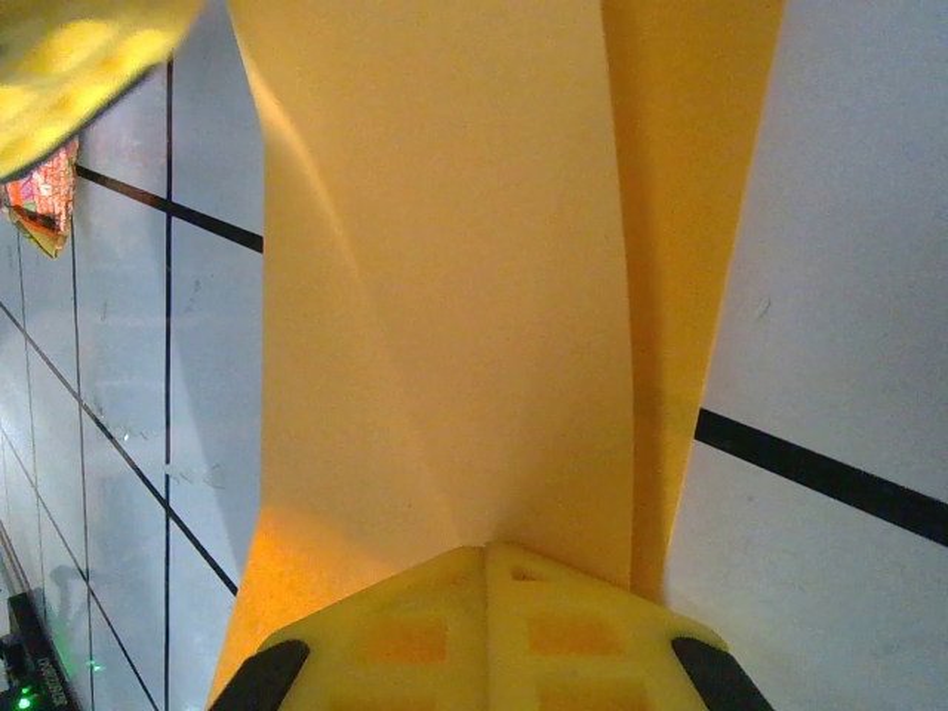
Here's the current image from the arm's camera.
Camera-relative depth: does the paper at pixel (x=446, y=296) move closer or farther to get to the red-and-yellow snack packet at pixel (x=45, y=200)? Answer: farther
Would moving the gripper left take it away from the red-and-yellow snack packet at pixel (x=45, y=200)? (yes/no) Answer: no
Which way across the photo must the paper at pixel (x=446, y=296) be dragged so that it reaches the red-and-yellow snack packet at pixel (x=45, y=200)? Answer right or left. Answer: left
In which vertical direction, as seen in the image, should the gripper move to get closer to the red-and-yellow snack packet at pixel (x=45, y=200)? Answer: up
